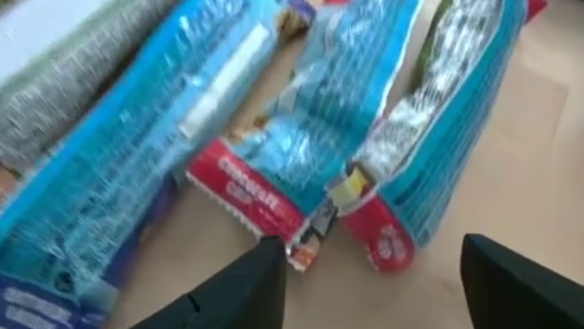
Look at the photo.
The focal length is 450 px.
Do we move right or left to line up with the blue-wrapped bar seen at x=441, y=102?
right
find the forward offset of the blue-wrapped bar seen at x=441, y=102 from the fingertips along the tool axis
~2.7 centimeters
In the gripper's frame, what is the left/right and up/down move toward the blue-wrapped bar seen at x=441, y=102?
1.7 centimeters to the right, then 3.3 centimeters up
